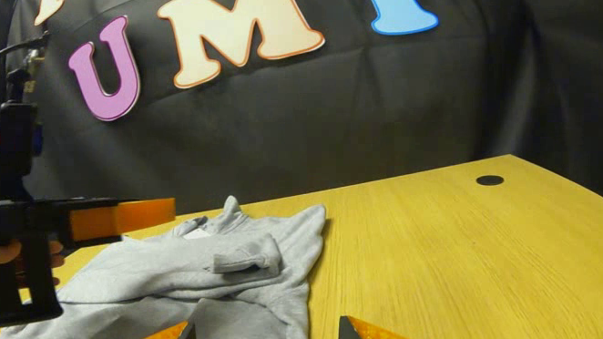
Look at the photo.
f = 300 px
Depth-wise, of the surface at x=73, y=135 and the surface at x=474, y=179, the nearer is the surface at x=474, y=179.
Depth-wise, of the surface at x=311, y=338 and the surface at x=56, y=35, the nearer is the surface at x=311, y=338.
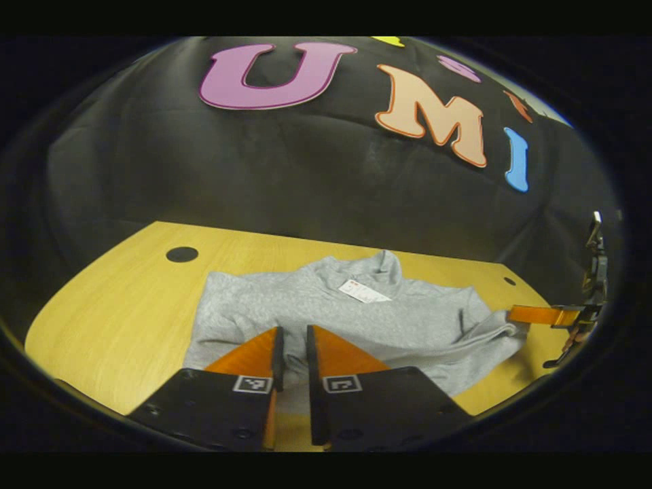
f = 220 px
Depth-wise, of the surface at x=248, y=308 and the surface at x=414, y=282, the nearer is the surface at x=248, y=308.
Depth-wise, of the surface at x=288, y=110 and the surface at x=140, y=314, the nearer is the surface at x=140, y=314.
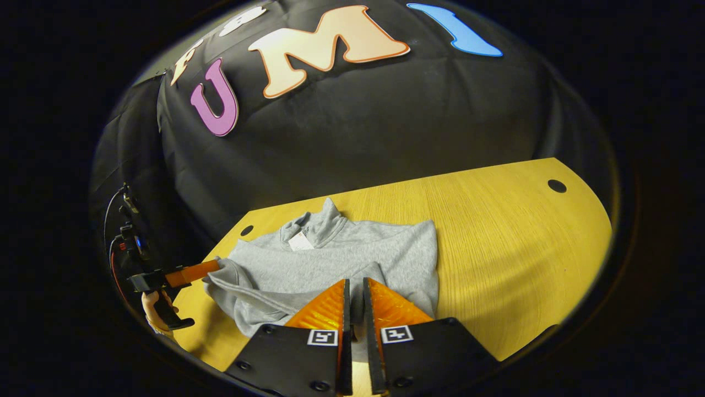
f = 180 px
Depth-wise, of the surface at x=262, y=233 and the surface at x=451, y=223, the nearer is the surface at x=451, y=223.
Depth-wise, of the surface at x=267, y=84 and the surface at x=468, y=315, the nearer is the surface at x=468, y=315.
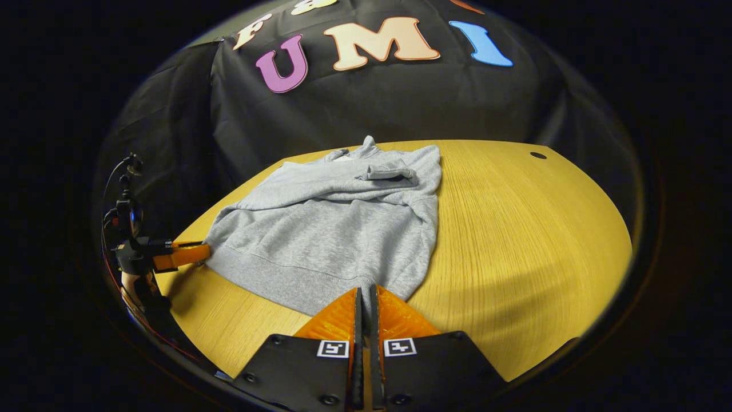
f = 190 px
Depth-wise, of the surface at x=249, y=98 and the surface at x=277, y=327, the nearer is the surface at x=277, y=327.
Depth-wise, of the surface at x=228, y=161 and the surface at x=448, y=337, the nearer is the surface at x=448, y=337.
